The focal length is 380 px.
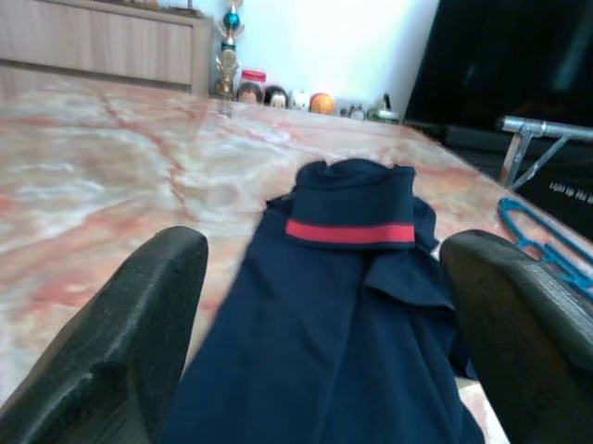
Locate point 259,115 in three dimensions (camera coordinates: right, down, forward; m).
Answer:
(-0.089, -0.233, 0.827)

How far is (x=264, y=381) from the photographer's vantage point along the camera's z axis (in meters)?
0.209

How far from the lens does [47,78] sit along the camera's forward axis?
98.1 cm

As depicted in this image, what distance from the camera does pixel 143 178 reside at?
451mm

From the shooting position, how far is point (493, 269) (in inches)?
3.04

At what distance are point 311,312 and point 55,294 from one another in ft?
0.594

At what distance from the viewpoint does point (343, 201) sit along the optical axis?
1.077 feet

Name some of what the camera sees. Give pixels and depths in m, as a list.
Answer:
- dark blue shirt (343,304): 0.261 m

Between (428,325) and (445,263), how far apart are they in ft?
0.522

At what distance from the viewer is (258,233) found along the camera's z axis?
354 millimetres

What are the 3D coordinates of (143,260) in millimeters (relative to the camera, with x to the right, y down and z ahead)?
(-33, 8, 79)

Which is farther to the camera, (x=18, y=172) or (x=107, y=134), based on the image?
(x=107, y=134)

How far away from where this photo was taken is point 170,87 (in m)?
1.028

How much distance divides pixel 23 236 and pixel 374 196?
298mm

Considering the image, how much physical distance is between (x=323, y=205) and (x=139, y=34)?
88.7 centimetres

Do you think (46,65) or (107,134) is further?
(46,65)

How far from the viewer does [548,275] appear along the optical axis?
0.232 ft

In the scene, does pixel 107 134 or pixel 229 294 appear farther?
pixel 107 134
